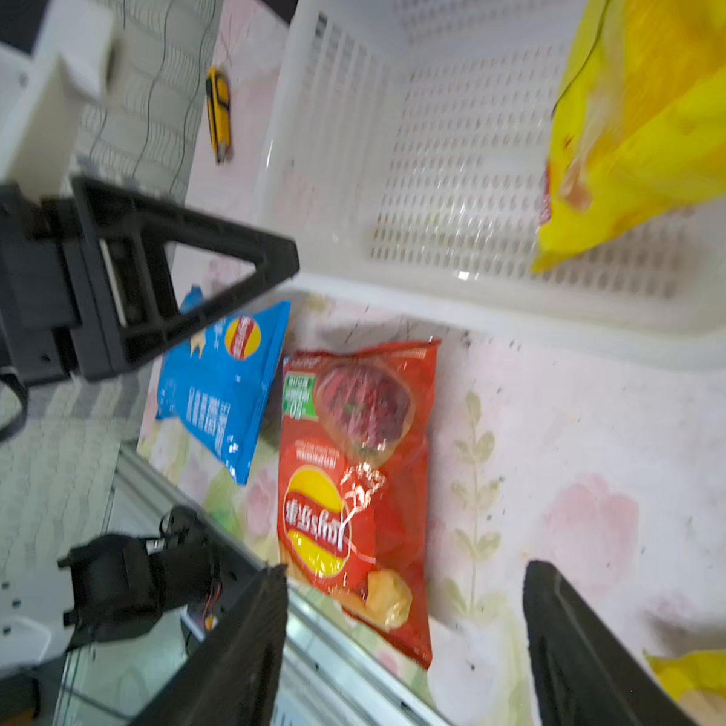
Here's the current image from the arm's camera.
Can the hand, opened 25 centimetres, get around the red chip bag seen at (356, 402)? yes
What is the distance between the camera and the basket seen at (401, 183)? approximately 38.7 centimetres
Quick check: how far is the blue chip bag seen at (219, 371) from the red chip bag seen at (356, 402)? approximately 19.1 centimetres
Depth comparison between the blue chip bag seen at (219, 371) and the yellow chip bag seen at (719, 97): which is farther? the blue chip bag
